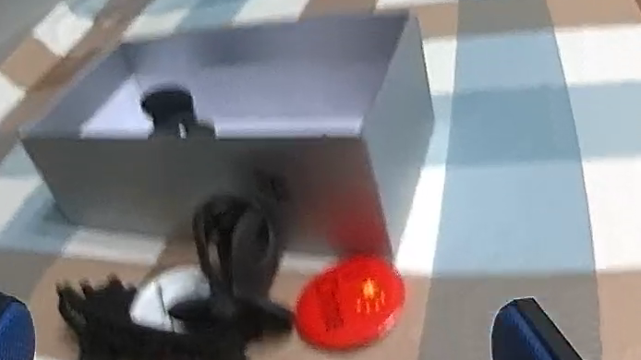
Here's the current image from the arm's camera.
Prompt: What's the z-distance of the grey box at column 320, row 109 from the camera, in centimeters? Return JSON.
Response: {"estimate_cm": 30.4}

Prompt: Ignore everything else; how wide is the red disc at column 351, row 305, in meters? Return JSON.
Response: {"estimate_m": 0.042}

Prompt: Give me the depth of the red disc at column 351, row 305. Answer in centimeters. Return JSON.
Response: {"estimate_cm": 19.9}

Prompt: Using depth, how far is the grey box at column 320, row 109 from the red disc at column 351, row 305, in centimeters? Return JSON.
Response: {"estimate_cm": 13.0}

